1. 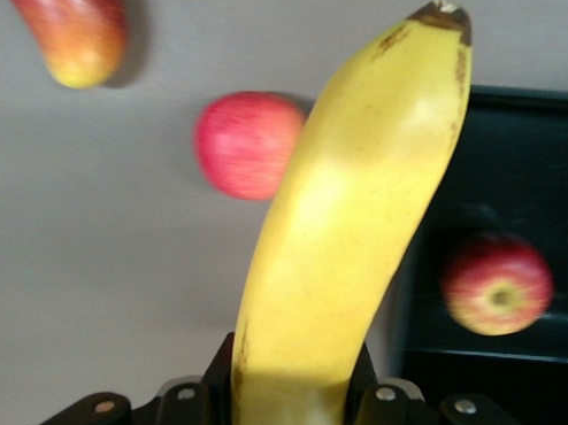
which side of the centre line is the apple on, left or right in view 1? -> right
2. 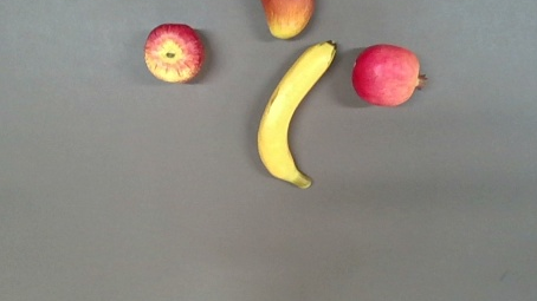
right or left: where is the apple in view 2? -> left
